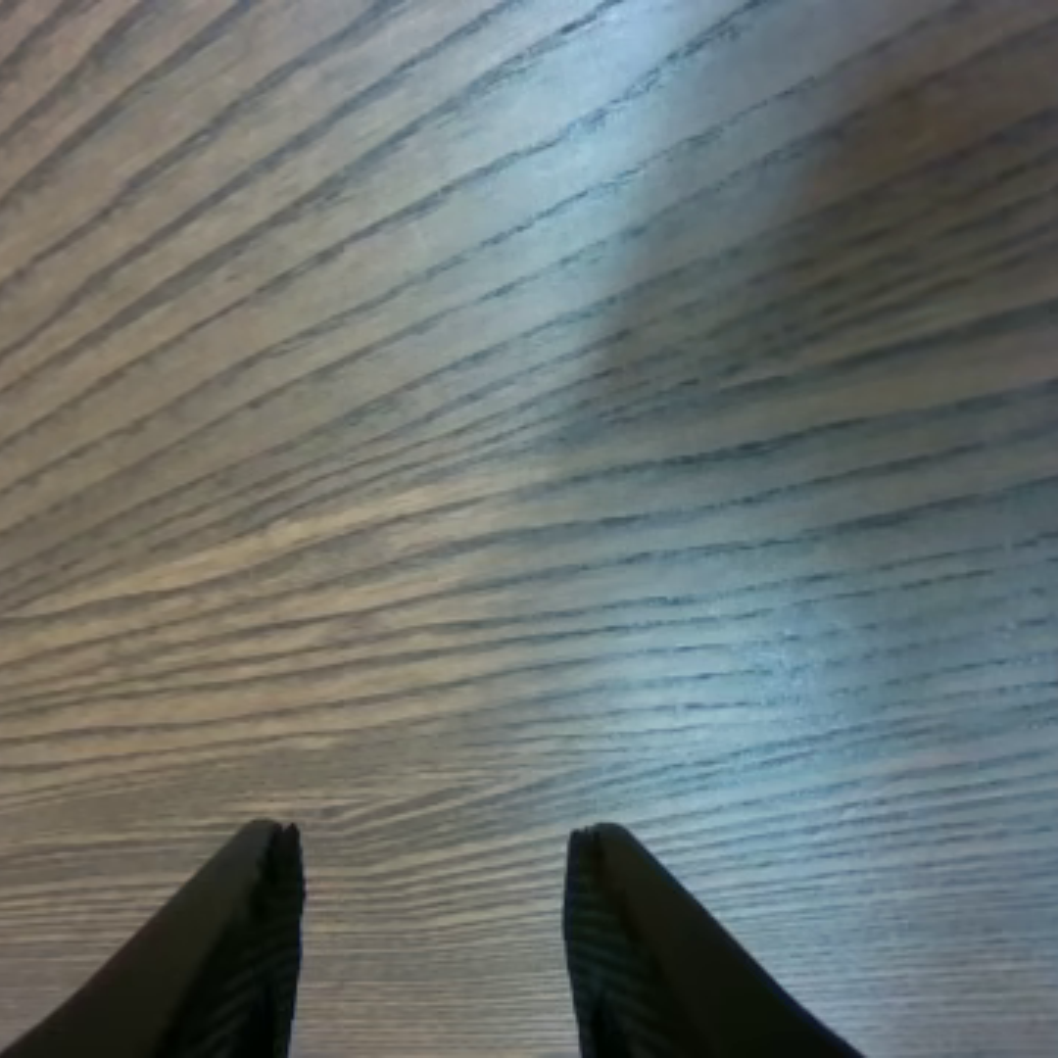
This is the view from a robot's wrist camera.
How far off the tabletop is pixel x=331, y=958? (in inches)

Approximately 0.0 inches

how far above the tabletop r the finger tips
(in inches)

Approximately 3.6 inches

